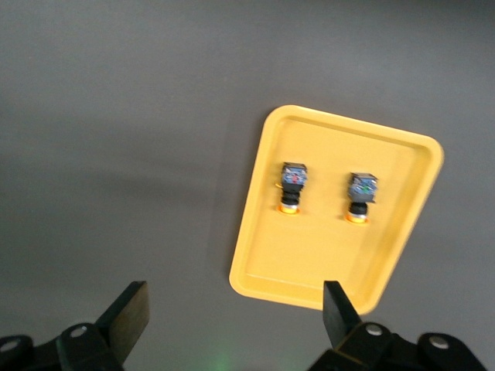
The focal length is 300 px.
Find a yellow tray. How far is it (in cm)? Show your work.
Position in the image: (286, 255)
Opposite edges: (247, 195), (409, 233)
Span in pixels = sqrt((409 - 247)^2 + (233 - 195)^2) = 166 px
Actual span: about 26.6 cm
Depth = focal length * actual span / span in pixels = 300 * 26.6 / 166 = 48.1 cm
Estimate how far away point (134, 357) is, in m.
0.621
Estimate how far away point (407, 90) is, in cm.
42.8
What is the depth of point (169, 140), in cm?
46.2
